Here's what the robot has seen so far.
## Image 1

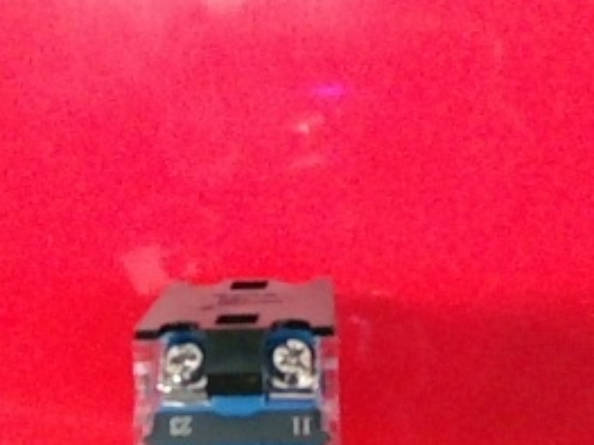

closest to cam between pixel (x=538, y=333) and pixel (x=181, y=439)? The nearer to the camera, of pixel (x=538, y=333) and pixel (x=181, y=439), is pixel (x=181, y=439).
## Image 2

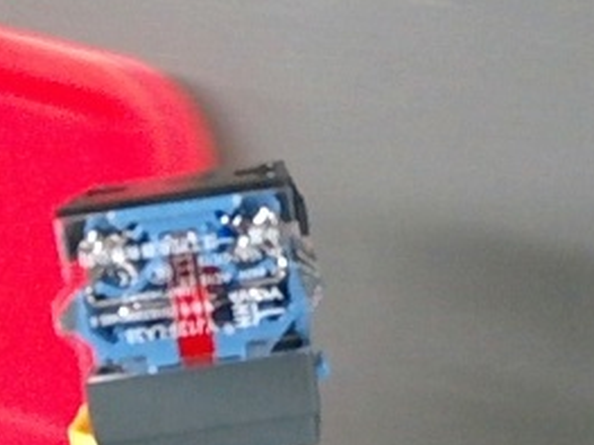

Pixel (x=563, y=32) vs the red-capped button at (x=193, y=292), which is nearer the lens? In the comparison between pixel (x=563, y=32) and the red-capped button at (x=193, y=292), the closer to the camera is the red-capped button at (x=193, y=292).
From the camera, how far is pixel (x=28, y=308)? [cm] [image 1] The z-distance from the camera to pixel (x=28, y=308) is 17.8 centimeters.
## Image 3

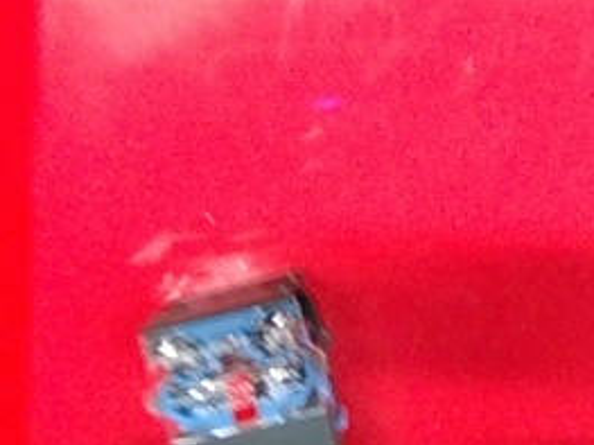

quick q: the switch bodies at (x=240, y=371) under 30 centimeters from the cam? Yes.
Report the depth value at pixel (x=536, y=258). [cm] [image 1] The estimated depth of pixel (x=536, y=258) from the camera is 16.8 centimeters.
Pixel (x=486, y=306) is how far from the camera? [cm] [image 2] Measured from the camera, pixel (x=486, y=306) is 30.0 centimeters away.
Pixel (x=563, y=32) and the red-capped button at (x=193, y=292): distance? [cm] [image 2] Pixel (x=563, y=32) and the red-capped button at (x=193, y=292) are 19.7 centimeters apart.
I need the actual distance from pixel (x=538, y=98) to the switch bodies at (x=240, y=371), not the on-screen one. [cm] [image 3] From pixel (x=538, y=98) to the switch bodies at (x=240, y=371) it is 8.6 centimeters.
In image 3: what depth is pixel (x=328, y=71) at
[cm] The distance from the camera to pixel (x=328, y=71) is 19.0 centimeters.
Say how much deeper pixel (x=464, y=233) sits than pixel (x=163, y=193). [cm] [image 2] The additional distance from the camera to pixel (x=464, y=233), beyond pixel (x=163, y=193), is 17.0 centimeters.
